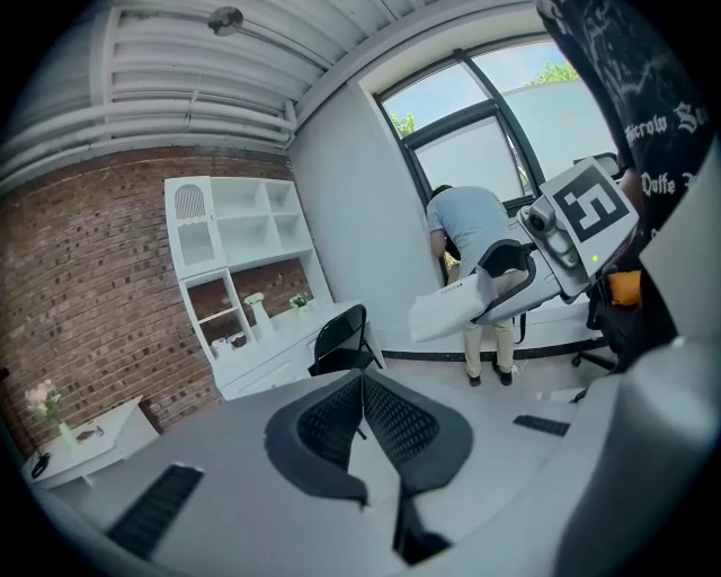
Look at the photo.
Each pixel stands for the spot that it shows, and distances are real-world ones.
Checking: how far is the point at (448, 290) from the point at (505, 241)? Approx. 3.4 inches
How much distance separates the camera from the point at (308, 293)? Approx. 66.0 inches
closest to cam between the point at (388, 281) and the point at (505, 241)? The point at (505, 241)
